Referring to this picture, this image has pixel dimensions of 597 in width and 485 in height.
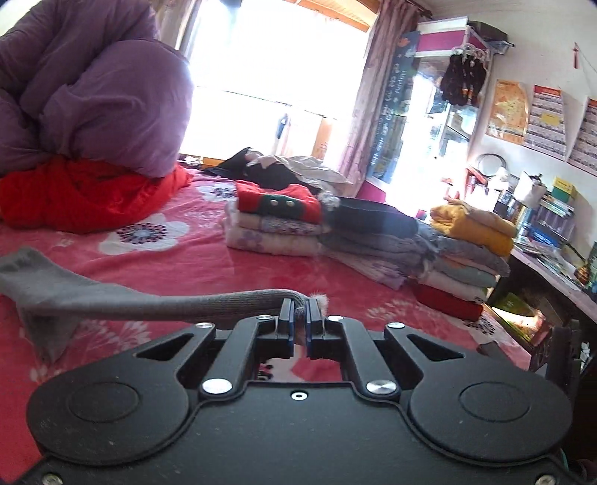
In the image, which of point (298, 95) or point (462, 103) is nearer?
point (462, 103)

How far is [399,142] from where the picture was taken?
202.3 cm

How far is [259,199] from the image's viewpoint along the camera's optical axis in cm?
55.5

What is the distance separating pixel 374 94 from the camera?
207.8cm

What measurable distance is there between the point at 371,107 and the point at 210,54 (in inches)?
65.03

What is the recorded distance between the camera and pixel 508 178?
133.0cm

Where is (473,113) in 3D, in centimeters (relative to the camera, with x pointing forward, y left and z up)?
(155.6, -124.7, 91.7)

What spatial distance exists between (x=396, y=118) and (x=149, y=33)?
1996 millimetres

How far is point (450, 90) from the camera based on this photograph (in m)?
1.377

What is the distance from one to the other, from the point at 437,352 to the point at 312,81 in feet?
11.698

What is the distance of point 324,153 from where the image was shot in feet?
10.964

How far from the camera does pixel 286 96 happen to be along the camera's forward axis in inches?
121.33

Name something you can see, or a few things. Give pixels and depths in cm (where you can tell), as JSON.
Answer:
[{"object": "purple quilt", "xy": [93, 101], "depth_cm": 39.1}, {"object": "red flowered bedspread", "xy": [209, 261], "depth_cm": 51.0}, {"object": "cluttered desk", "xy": [552, 239]}, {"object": "red quilt", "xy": [82, 194], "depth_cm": 45.6}, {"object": "grey sock", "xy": [112, 295]}]

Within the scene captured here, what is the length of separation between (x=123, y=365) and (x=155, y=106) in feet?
2.017

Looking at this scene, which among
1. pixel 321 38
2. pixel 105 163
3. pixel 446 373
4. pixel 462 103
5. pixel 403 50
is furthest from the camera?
pixel 321 38

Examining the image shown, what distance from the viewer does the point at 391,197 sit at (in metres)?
2.067

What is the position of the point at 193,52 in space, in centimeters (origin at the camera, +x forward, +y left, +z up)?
(161.8, 79.7, 141.6)

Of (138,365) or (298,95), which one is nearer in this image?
(138,365)
